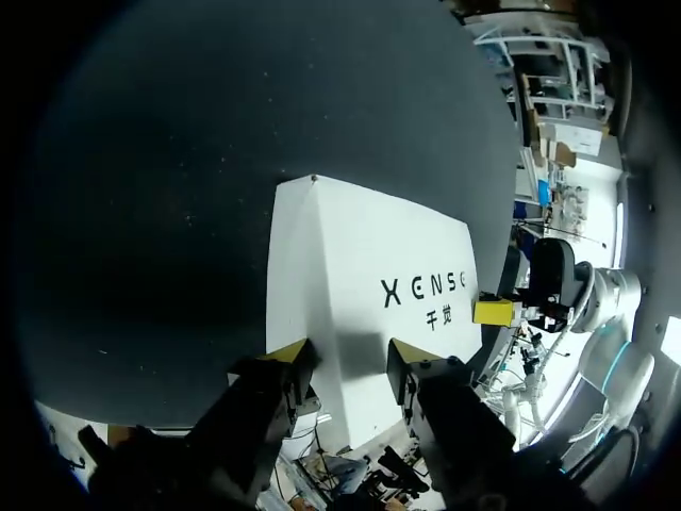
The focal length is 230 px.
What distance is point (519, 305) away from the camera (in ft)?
0.559

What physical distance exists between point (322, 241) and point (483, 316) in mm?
180

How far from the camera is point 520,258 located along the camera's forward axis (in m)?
0.865

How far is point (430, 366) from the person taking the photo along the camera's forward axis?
0.256 ft

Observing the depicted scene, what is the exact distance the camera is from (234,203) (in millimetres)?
115

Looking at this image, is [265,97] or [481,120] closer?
[265,97]

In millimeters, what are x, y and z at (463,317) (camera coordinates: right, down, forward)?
(107, 52, 189)

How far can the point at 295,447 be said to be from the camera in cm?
81.4

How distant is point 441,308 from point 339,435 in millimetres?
117

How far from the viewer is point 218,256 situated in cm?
11.6

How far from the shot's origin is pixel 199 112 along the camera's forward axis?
8.4cm

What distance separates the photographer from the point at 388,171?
0.605 ft

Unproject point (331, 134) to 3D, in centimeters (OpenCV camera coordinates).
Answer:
(-1.4, -9.2, 14.2)

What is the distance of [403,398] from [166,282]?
0.139 meters

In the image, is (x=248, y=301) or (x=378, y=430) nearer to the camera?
(x=378, y=430)

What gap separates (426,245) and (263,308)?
122 mm

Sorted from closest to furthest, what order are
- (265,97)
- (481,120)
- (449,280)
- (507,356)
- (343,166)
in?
(265,97) → (343,166) → (449,280) → (481,120) → (507,356)

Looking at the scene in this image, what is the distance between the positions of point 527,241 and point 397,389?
14.031 feet

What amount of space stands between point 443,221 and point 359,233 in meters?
0.103

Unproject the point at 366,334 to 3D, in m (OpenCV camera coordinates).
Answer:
(0.008, 0.036, 0.109)

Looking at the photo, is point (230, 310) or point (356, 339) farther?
point (230, 310)

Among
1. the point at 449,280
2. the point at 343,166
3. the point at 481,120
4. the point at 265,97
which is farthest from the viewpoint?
the point at 481,120

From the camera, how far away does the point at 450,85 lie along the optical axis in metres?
0.221
